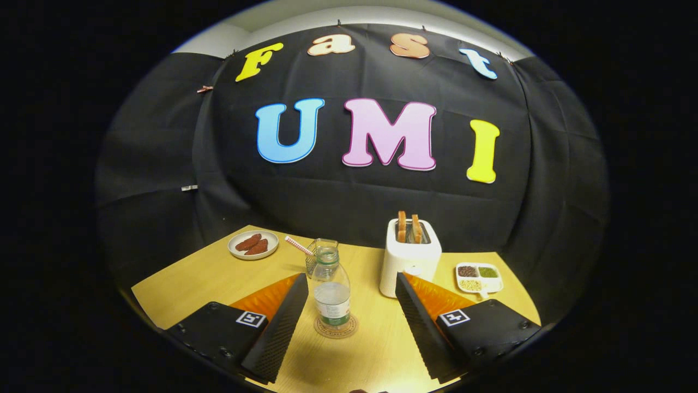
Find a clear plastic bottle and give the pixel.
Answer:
(331, 291)

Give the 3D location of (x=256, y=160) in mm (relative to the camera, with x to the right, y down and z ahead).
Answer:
(-435, -221, 699)

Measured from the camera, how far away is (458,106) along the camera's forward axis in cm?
52.9

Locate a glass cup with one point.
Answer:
(318, 252)

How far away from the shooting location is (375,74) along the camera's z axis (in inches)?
21.37

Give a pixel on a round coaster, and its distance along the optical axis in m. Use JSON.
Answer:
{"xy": [337, 333], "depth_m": 0.260}

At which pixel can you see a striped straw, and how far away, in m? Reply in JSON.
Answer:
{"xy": [298, 246], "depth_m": 0.401}

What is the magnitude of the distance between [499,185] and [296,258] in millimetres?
874

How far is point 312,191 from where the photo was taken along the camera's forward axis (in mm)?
686

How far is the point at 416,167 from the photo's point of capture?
612mm

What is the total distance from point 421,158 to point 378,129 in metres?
0.198

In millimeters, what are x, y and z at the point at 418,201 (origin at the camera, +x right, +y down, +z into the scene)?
(243, -11, 639)

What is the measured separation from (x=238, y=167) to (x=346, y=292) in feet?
2.698

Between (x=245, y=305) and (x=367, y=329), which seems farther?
(x=367, y=329)

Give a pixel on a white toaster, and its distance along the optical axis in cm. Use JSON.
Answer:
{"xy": [409, 262], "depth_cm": 32.6}

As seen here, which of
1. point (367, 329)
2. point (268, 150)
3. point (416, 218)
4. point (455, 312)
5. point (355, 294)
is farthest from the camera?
point (268, 150)

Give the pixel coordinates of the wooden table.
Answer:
[376, 350]

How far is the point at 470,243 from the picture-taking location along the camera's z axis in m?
0.656

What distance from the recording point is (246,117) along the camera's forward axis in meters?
0.655

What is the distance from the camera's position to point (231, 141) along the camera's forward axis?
2.291 feet

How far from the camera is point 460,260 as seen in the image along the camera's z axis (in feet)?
1.713

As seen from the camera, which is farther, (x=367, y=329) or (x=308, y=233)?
(x=308, y=233)

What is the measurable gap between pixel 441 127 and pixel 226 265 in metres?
0.954
